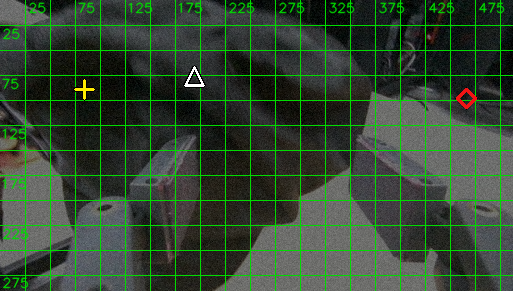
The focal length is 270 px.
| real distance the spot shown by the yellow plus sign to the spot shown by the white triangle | 70 mm |
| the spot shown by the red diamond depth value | 1349 mm |
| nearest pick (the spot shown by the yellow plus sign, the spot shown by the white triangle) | the spot shown by the white triangle |
